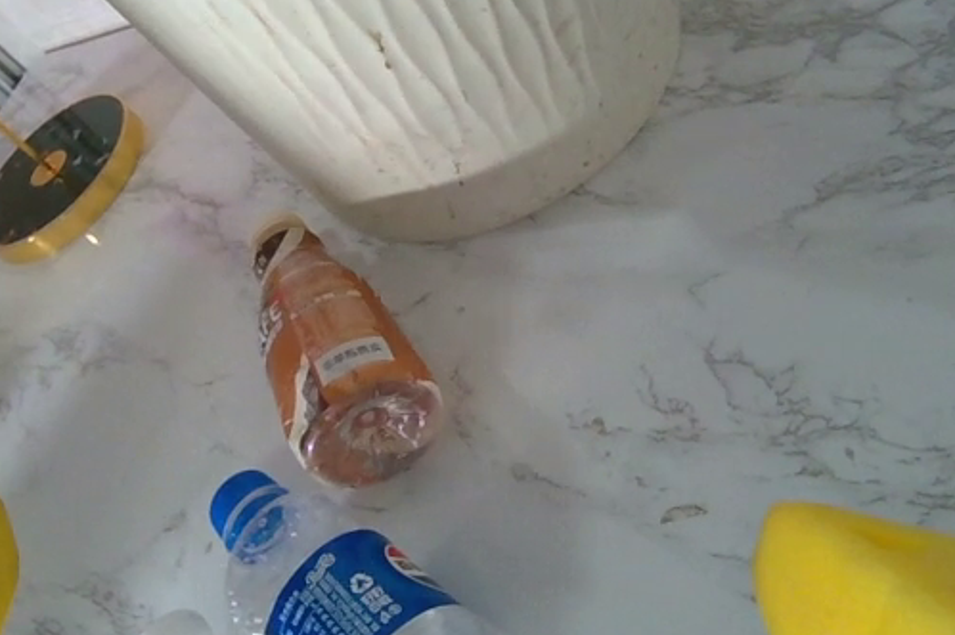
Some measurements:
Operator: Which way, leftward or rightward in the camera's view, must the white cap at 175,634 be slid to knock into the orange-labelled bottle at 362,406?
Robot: Rightward.
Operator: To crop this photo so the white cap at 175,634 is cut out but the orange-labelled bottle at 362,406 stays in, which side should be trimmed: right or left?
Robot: Left.
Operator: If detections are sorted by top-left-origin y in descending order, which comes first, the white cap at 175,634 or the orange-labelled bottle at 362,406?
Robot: The white cap.
